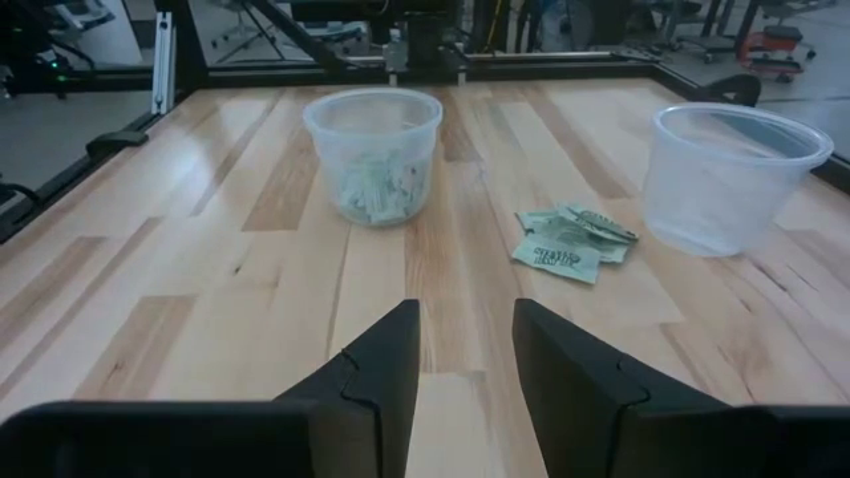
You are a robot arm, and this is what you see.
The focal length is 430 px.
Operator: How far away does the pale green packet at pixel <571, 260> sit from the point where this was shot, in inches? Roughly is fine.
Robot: ~12 in
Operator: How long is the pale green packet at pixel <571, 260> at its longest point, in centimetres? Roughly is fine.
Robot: ~6 cm
